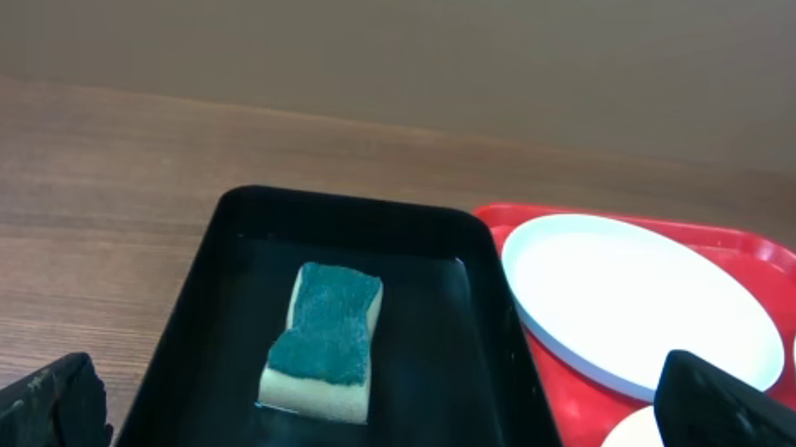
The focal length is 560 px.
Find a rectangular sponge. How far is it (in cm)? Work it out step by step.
Pixel: (317, 374)
Edge pixels: (282, 334), (368, 348)
Size in the image = √((368 − 282)² + (348 − 334)²) = 87 px
Actual size ≈ 4.6 cm
Distance from the camera = focal length × actual size ÷ size in the image = 560 × 4.6 ÷ 87 = 29.6 cm
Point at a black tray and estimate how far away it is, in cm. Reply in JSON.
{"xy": [457, 434], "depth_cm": 28.5}
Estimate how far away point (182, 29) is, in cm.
57.4
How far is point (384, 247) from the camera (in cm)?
40.4
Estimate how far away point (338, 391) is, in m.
0.269
